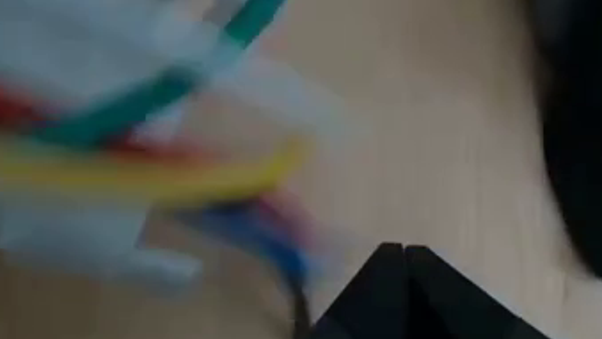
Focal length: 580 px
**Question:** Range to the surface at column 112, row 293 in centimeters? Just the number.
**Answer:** 12.8

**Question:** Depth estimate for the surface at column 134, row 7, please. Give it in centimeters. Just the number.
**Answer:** 13.6

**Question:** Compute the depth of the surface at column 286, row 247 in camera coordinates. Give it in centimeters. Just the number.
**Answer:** 14.9

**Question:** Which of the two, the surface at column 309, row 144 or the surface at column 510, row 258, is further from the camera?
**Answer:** surface at column 510, row 258

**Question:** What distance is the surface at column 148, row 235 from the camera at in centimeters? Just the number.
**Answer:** 13.3

